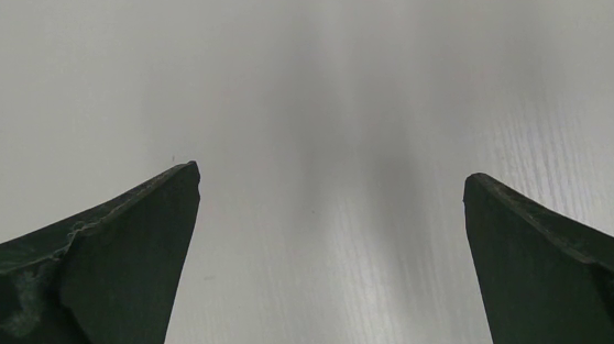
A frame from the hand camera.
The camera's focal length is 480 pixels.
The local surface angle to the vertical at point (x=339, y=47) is 90 deg.
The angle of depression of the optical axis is 77 deg.
